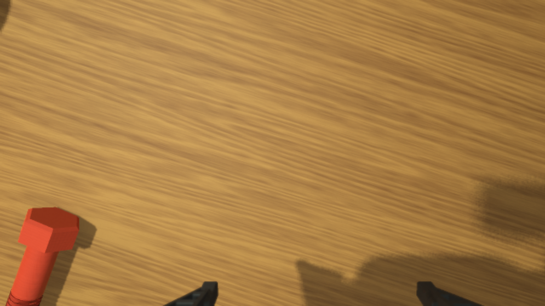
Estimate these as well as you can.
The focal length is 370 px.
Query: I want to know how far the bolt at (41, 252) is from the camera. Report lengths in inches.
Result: Roughly 9.5in
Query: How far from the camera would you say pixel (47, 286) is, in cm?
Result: Roughly 27.0cm
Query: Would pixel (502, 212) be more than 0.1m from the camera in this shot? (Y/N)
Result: Y
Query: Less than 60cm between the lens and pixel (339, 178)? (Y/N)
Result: Y
